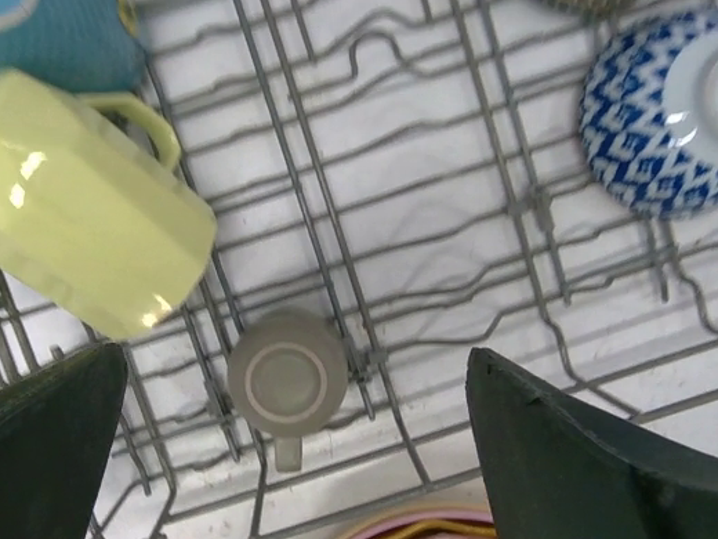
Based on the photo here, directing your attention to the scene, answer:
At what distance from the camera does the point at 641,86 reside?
314 millimetres

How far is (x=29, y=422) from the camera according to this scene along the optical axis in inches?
3.76

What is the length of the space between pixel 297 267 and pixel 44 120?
163mm

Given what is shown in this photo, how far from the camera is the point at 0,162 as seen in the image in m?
0.212

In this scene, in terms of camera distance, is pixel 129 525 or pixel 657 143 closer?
pixel 657 143

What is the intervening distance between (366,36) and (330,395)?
0.660 feet

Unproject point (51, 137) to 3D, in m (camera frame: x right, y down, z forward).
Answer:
(-0.118, -0.050, 0.221)

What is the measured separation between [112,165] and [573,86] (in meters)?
0.259

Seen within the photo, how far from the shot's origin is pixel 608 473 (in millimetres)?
78

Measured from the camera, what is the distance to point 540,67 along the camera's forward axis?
0.353 meters

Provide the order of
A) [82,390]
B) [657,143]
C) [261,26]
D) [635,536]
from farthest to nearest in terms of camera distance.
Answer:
[261,26], [657,143], [82,390], [635,536]

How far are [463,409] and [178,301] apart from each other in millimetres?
188

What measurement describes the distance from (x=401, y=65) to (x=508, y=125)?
0.233ft

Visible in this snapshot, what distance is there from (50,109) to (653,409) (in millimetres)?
368

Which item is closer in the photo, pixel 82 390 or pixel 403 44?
pixel 82 390

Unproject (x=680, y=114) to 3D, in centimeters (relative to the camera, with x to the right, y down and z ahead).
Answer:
(15.6, -7.6, 30.6)

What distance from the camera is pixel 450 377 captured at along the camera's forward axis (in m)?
0.363

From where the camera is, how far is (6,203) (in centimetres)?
21.7

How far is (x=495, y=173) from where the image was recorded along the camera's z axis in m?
0.356

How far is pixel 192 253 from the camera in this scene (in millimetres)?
269

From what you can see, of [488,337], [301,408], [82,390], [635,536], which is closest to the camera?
[635,536]

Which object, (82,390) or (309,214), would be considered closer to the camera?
(82,390)

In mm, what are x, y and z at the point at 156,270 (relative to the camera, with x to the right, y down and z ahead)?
(-90, 0, 258)
